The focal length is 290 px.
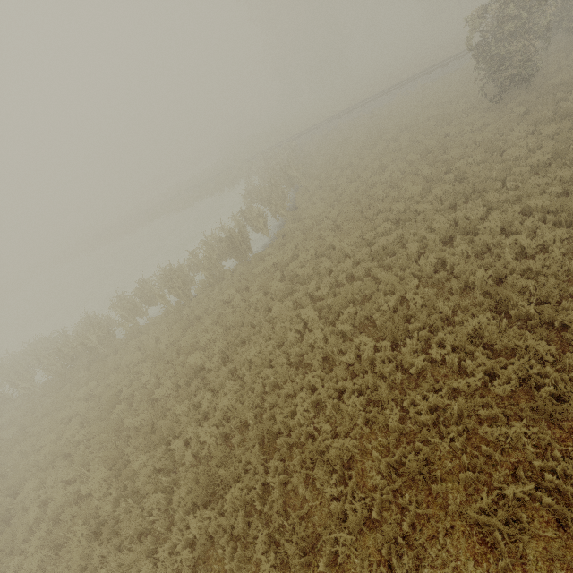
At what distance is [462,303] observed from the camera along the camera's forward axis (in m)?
7.98

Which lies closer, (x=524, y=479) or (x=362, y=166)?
(x=524, y=479)

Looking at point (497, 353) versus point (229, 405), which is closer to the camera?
point (497, 353)

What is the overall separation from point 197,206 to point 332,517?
1364 inches

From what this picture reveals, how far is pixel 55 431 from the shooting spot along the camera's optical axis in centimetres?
1216

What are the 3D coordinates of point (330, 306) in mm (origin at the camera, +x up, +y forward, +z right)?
(-734, 10438, 1615)

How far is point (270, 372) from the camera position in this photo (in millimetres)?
9055

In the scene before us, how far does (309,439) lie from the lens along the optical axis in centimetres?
671

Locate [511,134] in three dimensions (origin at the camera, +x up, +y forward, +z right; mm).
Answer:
(6712, 12672, 9959)

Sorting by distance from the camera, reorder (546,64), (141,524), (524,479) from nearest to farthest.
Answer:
(524,479) → (141,524) → (546,64)

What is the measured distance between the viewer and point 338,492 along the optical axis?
5.98 meters

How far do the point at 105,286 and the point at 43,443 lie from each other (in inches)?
789

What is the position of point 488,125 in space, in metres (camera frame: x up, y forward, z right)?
(8.45, 15.06, 10.61)

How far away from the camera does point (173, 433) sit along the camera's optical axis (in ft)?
30.7

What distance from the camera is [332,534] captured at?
518 cm

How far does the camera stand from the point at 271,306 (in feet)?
39.0

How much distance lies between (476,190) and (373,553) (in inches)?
486

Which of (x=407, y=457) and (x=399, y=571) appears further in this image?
(x=407, y=457)

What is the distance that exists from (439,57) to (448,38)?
43.7 ft

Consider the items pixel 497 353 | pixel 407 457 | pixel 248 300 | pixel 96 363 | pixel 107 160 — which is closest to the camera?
pixel 407 457
